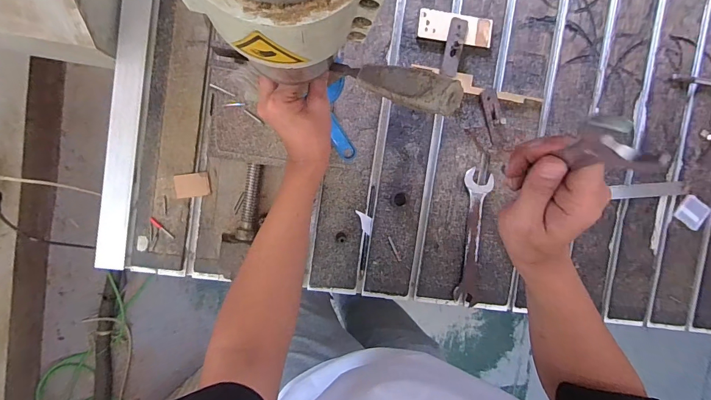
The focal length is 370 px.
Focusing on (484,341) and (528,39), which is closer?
(528,39)

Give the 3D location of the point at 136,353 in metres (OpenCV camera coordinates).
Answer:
(-0.831, 0.581, 1.390)

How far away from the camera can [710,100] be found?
0.720 metres

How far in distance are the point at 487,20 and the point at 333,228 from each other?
46.1 centimetres

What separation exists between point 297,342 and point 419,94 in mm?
566

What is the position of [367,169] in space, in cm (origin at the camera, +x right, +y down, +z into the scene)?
(2.1, -5.4, 65.4)

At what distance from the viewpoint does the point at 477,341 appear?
1.533m

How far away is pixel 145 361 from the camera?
140.2 centimetres

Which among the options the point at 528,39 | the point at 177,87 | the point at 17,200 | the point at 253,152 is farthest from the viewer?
the point at 17,200

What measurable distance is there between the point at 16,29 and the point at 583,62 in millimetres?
930

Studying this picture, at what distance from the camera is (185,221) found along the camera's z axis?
62.4 cm

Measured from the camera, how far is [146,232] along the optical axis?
61.3 centimetres

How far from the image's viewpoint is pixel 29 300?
1249 millimetres

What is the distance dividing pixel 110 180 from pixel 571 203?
2.165 feet

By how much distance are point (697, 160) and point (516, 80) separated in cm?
41.4

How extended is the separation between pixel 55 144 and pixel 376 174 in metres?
1.222

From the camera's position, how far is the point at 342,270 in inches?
26.04

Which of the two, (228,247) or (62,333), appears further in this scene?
(62,333)

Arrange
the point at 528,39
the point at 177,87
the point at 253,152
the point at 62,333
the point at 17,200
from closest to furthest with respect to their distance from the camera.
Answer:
the point at 253,152 → the point at 177,87 → the point at 528,39 → the point at 17,200 → the point at 62,333

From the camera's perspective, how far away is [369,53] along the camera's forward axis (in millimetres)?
639

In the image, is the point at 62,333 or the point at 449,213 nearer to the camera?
the point at 449,213

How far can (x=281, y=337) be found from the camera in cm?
40.6

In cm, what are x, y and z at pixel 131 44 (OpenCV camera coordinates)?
(-36.1, -25.1, 59.1)
